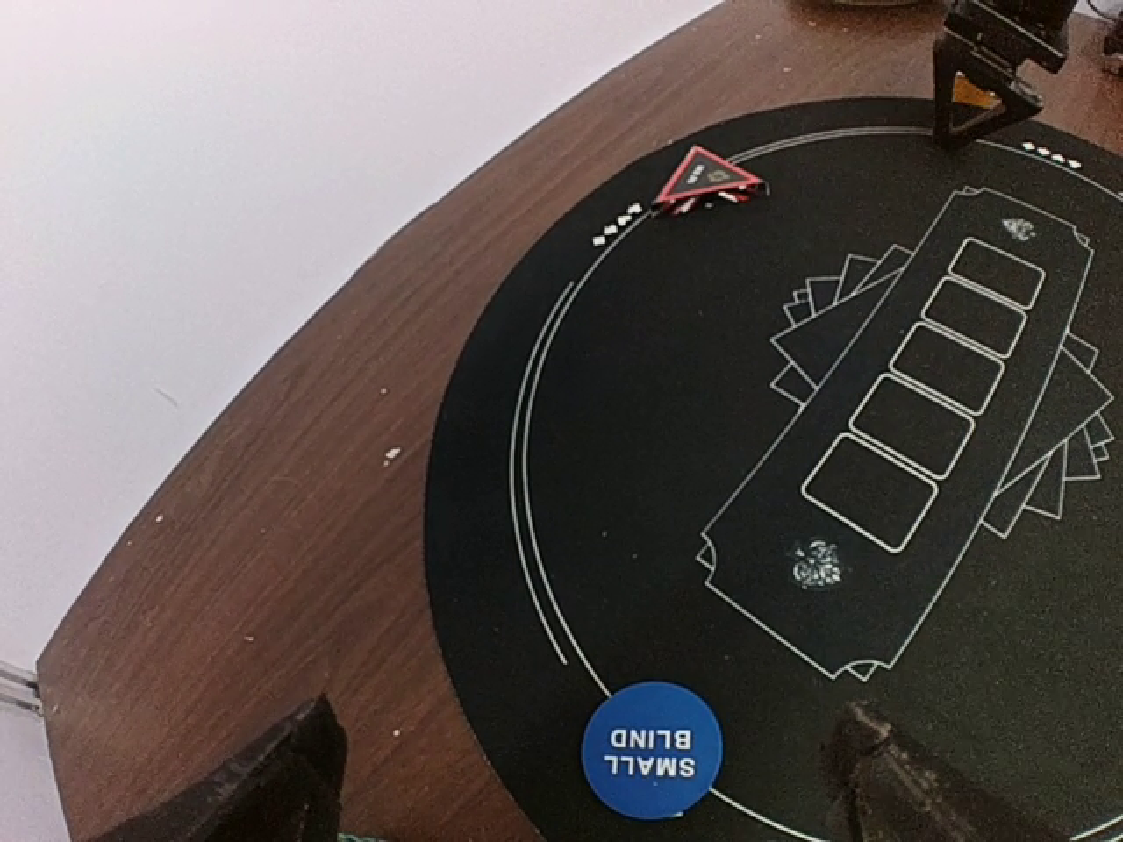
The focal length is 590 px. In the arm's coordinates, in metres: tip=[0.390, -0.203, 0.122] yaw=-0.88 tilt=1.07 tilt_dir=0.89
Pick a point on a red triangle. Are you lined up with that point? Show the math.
Red triangle: at (699, 162)
Where the gripper would land if lowered vertically: (688, 769)
Error right in the image: about 0.043 m
Error up in the image: about 0.319 m
Image right, in the arm's axes = (cos(yaw), sin(yaw)) = (cos(-0.88), sin(-0.88)) = (0.637, -0.771)
Image up, in the arm's axes = (-sin(yaw), cos(yaw)) = (0.771, 0.637)
Move = error right * image right + error up * image up = 0.043 * (0.637, -0.771) + 0.319 * (0.771, 0.637) = (0.273, 0.170) m
Target = tip + move = (0.390, -0.203) + (0.273, 0.170) = (0.663, -0.033) m
Length of the move = sqrt(0.273^2 + 0.170^2) = 0.322 m
Lined up (within 0.02 m)? 0.322 >= 0.02, so no
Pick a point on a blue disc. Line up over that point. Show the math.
Blue disc: at (653, 737)
Where the gripper would land if lowered vertically: (688, 769)
Error right in the image: about -0.012 m
Error up in the image: about 0.012 m
Image right, in the arm's axes = (cos(yaw), sin(yaw)) = (cos(-0.88), sin(-0.88)) = (0.637, -0.771)
Image up, in the arm's axes = (-sin(yaw), cos(yaw)) = (0.771, 0.637)
Move = error right * image right + error up * image up = -0.012 * (0.637, -0.771) + 0.012 * (0.771, 0.637) = (0.002, 0.017) m
Target = tip + move = (0.390, -0.203) + (0.002, 0.017) = (0.392, -0.186) m
Length of the move = sqrt(0.002^2 + 0.017^2) = 0.017 m
Lined up before the move (within 0.02 m)? 0.017 < 0.02, so yes
